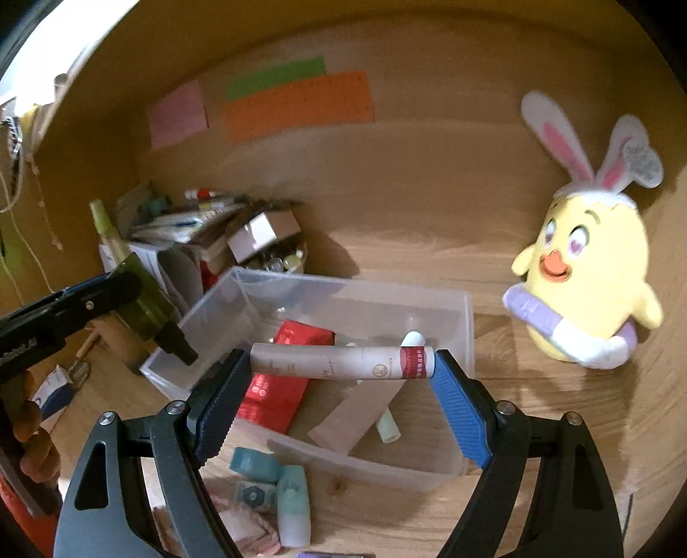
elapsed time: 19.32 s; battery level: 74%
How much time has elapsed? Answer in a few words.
19.32 s
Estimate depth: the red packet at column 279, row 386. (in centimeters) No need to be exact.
Roughly 21 cm.
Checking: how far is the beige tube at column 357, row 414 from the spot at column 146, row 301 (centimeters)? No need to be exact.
~17 cm
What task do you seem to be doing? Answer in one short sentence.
I seem to be moving a pale tube into or out of a clear plastic bin.
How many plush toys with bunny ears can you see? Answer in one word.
One
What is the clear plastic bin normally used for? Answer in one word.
Storage
